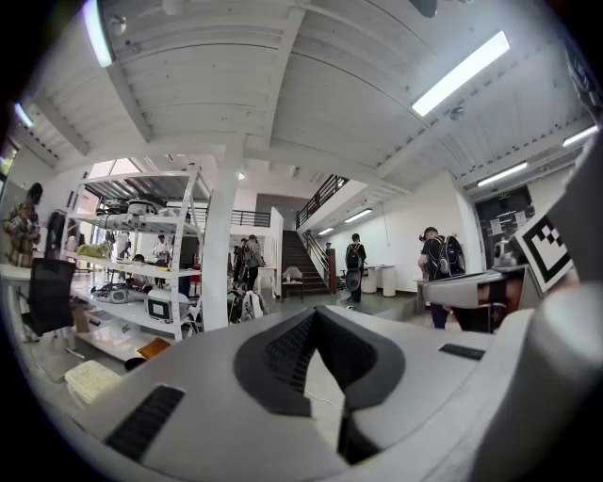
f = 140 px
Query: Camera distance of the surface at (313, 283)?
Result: 3.83 m
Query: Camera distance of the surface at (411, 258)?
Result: 2.74 m
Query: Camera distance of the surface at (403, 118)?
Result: 1.24 m
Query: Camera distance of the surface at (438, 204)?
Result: 2.15 m
